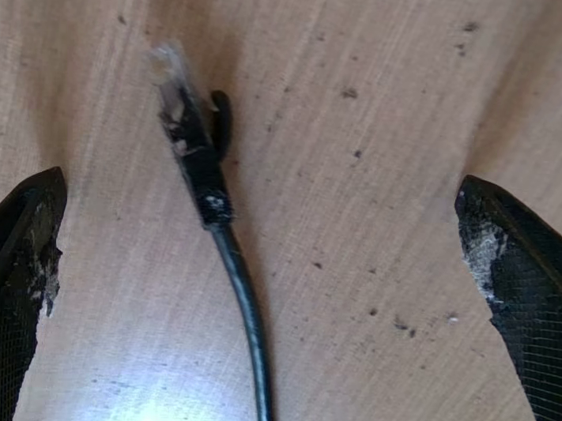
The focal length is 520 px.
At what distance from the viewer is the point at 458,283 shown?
0.145 m

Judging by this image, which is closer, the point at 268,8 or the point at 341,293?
the point at 268,8

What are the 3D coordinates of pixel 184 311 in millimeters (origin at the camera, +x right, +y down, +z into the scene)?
(-27, 28, 141)

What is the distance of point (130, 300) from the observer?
0.450 ft

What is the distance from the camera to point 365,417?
0.168 meters

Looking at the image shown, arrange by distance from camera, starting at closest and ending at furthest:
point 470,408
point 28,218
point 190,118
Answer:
point 28,218
point 190,118
point 470,408

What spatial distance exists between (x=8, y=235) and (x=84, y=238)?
1.54 inches

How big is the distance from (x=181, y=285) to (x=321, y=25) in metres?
0.074

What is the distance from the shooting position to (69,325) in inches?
5.46

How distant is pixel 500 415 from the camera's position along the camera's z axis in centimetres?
17.2

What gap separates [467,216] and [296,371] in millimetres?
68

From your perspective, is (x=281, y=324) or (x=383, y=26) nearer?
(x=383, y=26)

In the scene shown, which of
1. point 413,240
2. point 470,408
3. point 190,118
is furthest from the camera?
point 470,408

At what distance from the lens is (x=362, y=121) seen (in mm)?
119

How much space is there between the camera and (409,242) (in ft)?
0.449

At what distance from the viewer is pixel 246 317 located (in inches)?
5.61

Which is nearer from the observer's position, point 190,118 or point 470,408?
point 190,118

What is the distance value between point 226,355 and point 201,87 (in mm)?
80

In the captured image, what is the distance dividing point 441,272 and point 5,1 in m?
0.124

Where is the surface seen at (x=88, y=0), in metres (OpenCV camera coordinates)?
(-0.039, -0.043, 0.100)

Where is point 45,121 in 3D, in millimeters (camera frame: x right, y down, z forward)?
(-54, -20, 111)
